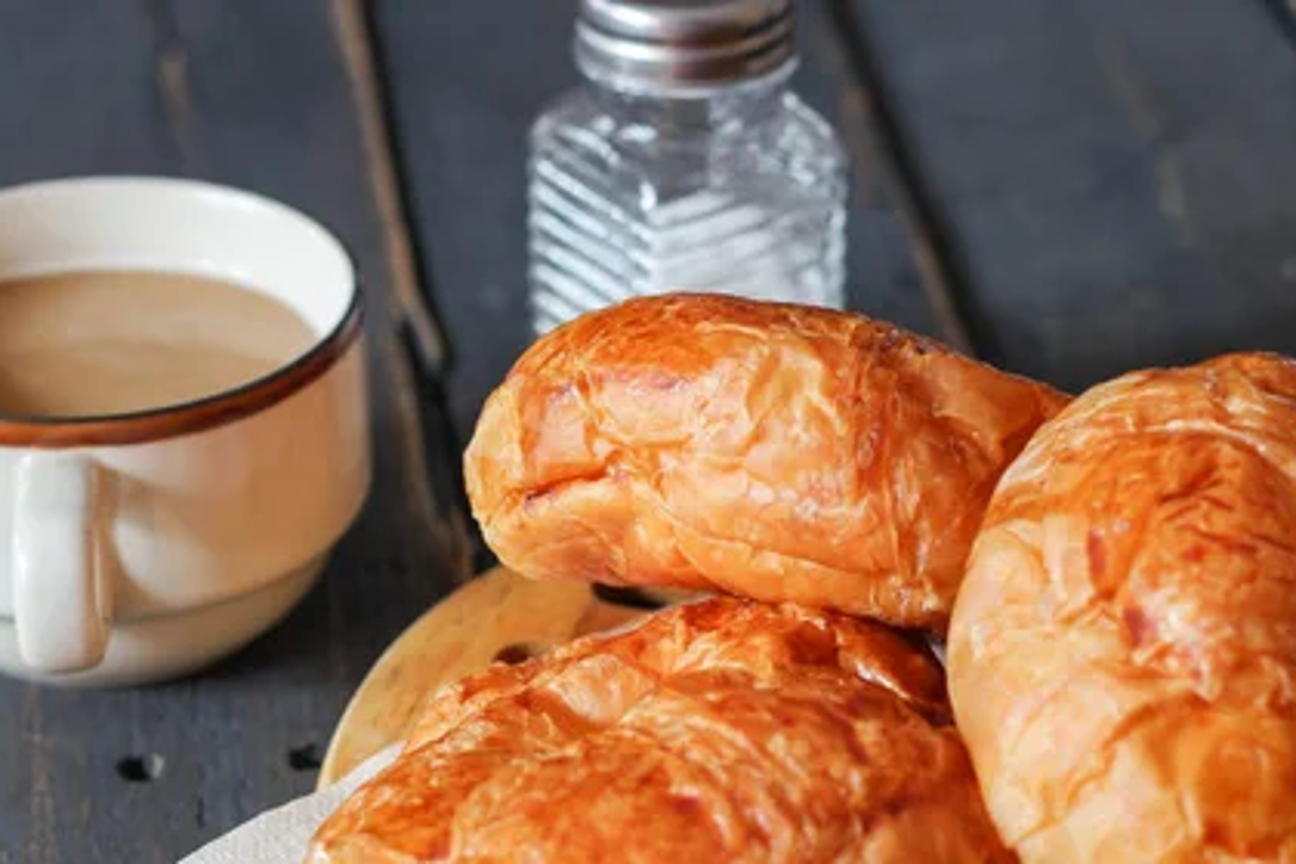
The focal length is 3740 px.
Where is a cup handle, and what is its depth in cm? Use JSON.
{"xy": [63, 563], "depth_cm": 58.6}
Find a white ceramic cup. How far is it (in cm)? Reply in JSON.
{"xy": [97, 489], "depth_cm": 59.1}
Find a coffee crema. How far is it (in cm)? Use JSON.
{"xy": [87, 344], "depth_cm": 64.2}
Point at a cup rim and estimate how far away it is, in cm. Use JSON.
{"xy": [87, 424], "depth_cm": 58.9}
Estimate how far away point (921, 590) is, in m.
0.536
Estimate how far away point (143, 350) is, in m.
0.639
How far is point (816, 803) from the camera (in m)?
0.505
